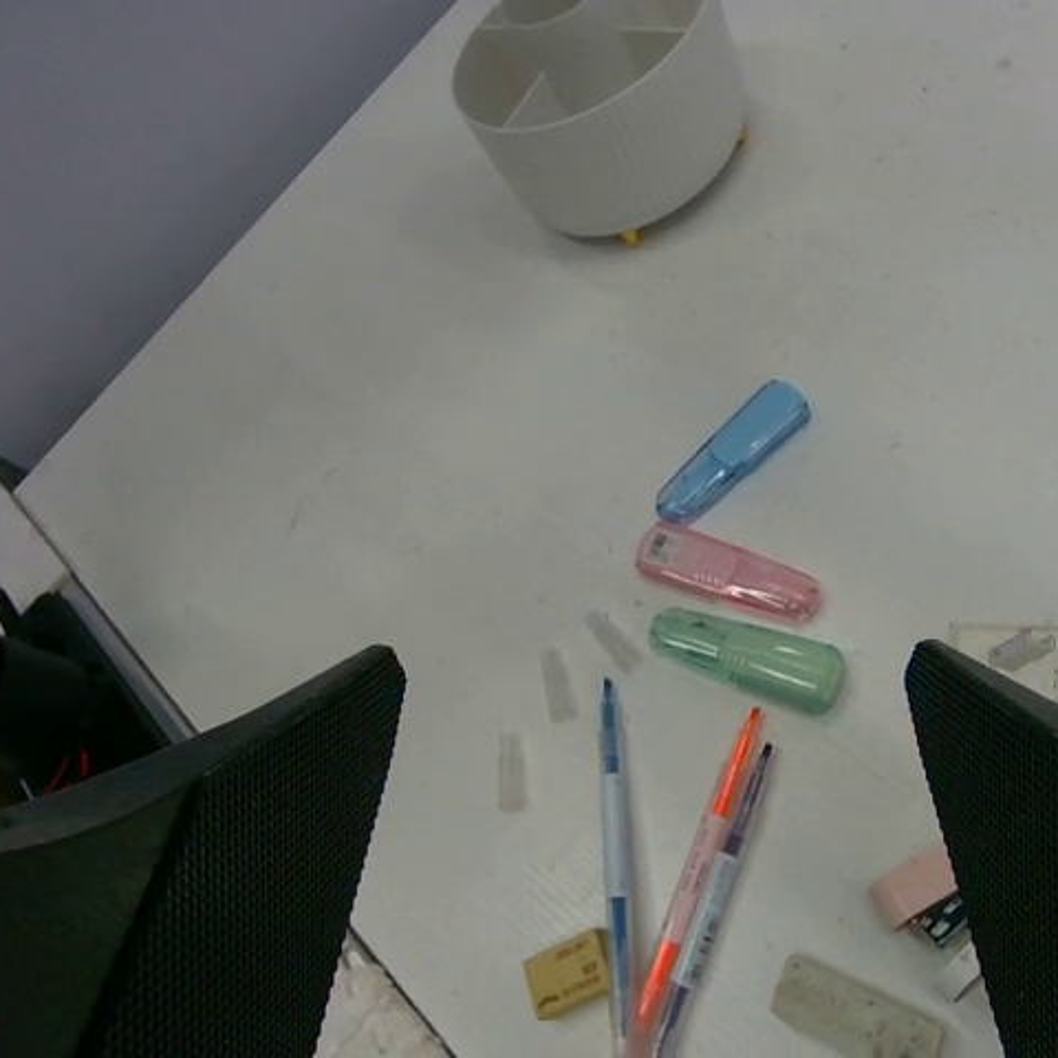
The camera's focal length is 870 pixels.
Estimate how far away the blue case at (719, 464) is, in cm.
40.0
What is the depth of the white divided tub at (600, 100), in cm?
46.9
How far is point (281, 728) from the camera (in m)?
0.105
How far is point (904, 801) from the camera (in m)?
0.317
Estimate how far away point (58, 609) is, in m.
0.526
